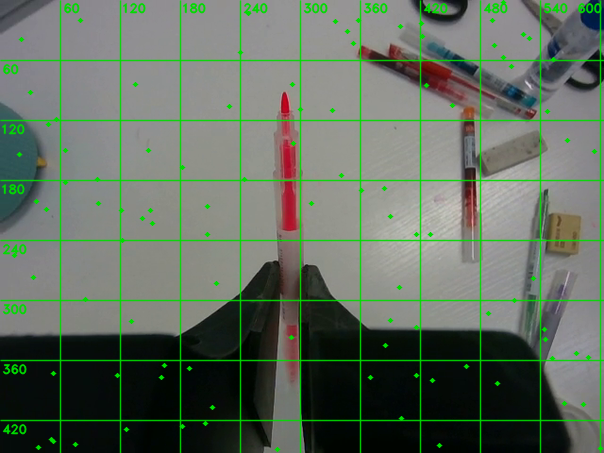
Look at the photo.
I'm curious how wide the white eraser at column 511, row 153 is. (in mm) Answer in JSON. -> {"estimate_mm": 22}
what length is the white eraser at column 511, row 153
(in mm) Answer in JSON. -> {"estimate_mm": 59}
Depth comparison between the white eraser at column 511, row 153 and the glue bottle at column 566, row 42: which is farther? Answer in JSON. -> {"estimate": "white eraser"}
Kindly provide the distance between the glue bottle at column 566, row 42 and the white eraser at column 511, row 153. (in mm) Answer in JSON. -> {"estimate_mm": 88}
